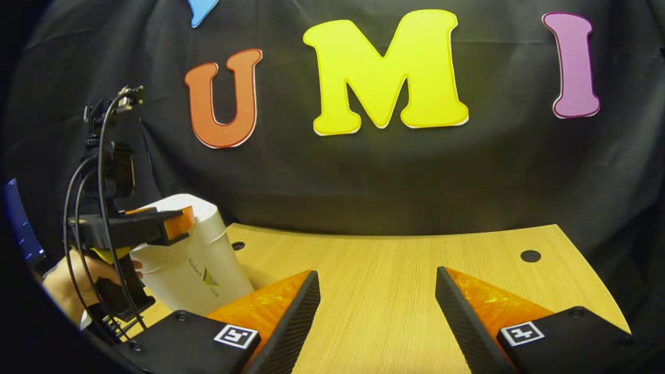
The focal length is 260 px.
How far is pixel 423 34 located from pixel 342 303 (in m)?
0.68

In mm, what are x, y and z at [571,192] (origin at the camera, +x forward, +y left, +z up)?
(443, -618, -41)

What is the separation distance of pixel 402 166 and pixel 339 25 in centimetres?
41.3

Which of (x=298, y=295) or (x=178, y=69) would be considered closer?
(x=298, y=295)

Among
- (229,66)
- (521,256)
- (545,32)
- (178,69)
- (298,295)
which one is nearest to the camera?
(298,295)

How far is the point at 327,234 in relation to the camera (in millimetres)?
762

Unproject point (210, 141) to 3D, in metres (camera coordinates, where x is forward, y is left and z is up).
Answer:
(0.755, 0.411, 0.154)

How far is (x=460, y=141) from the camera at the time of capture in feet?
1.65

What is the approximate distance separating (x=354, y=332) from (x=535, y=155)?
0.59 m

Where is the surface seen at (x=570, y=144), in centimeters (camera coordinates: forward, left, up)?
(39.6, -56.2, 10.0)

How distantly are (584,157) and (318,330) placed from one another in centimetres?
76.8

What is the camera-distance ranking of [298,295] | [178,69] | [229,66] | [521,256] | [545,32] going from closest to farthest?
[298,295]
[545,32]
[521,256]
[229,66]
[178,69]

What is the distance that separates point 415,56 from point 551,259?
0.64 m

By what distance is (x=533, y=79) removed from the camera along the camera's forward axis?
37.3 cm

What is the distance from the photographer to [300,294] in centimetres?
12.2

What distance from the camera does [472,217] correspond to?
584mm

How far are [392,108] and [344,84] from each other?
0.13 metres

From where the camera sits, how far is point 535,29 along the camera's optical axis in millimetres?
314

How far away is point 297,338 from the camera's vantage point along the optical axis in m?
0.10

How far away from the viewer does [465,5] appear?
0.36 m

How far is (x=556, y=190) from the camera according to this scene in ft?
1.51

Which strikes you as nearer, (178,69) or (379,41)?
(379,41)

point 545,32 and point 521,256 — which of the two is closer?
point 545,32
